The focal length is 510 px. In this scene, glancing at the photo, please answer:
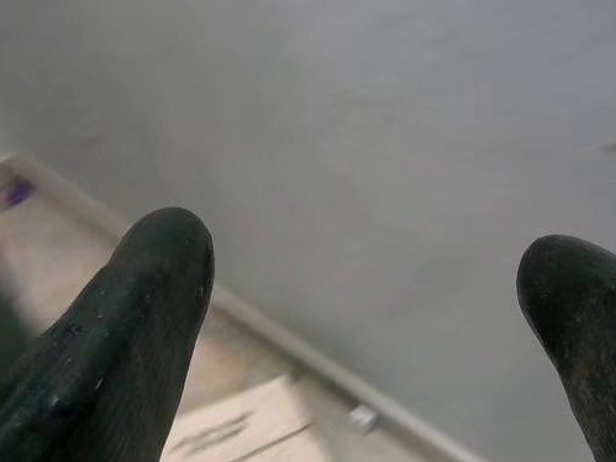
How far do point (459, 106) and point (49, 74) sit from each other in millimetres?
802

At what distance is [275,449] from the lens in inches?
27.80

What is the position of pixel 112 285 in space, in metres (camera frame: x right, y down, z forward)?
(-0.027, 0.008, 0.072)

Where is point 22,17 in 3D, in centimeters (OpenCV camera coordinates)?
(-49.3, -36.9, 88.6)

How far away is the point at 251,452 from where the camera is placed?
2.306 feet

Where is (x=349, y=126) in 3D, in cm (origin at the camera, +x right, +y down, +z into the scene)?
(4.5, -11.0, 52.6)

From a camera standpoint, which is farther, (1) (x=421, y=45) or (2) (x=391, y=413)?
(2) (x=391, y=413)

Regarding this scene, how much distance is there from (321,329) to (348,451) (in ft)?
0.699

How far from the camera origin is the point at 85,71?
0.854 metres

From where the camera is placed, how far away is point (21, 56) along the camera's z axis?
95.9cm

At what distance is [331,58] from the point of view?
49.1 cm

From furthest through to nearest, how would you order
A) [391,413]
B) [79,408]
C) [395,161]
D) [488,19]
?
[391,413], [395,161], [488,19], [79,408]

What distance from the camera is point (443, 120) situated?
1.471 ft

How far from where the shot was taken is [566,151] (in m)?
0.391

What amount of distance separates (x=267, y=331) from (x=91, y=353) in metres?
0.882

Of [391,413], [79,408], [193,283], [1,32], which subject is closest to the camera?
[79,408]

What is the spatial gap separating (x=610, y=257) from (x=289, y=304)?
77.8 cm

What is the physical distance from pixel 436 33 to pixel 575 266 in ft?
1.206

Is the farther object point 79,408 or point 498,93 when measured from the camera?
point 498,93

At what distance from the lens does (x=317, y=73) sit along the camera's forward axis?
514 millimetres

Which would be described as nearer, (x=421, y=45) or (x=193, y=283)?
(x=193, y=283)

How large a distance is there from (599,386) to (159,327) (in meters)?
0.066

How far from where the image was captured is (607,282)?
76 millimetres
